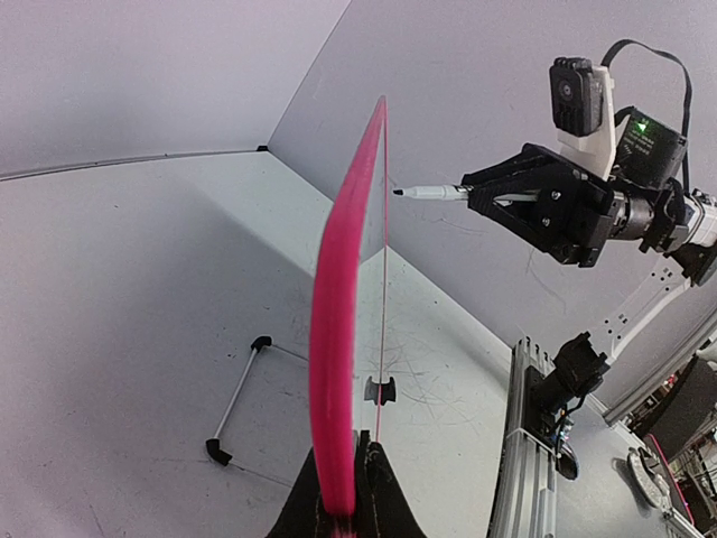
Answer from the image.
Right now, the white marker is 8 inches from the gripper tips.
